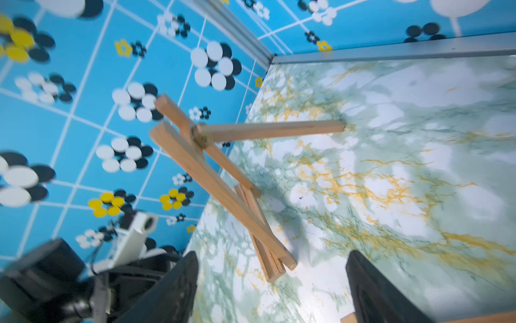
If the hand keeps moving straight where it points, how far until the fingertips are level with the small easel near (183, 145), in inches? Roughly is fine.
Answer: Estimated 3 inches.
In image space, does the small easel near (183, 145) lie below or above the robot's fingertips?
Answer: In the picture, the small easel near (183, 145) is above the robot's fingertips.
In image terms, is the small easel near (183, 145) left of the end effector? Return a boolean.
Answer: true
